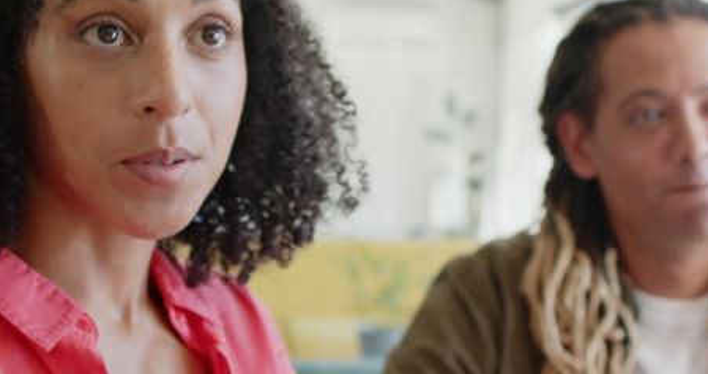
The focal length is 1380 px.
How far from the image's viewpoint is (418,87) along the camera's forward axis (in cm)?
360

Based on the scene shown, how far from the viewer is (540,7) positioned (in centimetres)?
368

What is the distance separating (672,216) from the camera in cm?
174

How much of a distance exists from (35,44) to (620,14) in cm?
103

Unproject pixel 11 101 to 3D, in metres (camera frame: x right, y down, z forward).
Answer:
(-0.27, -0.07, 1.08)

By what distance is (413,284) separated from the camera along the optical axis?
11.5 feet

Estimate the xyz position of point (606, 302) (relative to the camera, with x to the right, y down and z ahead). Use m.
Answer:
(0.32, 0.15, 1.75)

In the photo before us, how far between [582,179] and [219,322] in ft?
2.64

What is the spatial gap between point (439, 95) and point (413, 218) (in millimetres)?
333

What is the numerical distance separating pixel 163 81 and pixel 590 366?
0.85m

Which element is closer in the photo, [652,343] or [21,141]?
[21,141]

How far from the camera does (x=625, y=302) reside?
5.83ft

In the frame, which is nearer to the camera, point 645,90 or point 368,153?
point 645,90

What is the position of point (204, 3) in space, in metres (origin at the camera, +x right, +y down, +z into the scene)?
(-0.12, -0.14, 1.06)

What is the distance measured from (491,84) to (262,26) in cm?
247

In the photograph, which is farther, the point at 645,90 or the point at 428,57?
the point at 428,57

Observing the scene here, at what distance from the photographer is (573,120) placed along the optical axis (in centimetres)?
189

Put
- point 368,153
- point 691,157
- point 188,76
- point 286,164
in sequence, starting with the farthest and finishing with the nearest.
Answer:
point 368,153, point 691,157, point 286,164, point 188,76

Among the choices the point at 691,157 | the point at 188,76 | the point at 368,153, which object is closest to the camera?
the point at 188,76

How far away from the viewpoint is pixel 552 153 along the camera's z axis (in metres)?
1.95

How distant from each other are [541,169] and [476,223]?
160cm

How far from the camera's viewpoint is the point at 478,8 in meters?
3.62

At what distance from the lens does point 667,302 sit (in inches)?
70.4
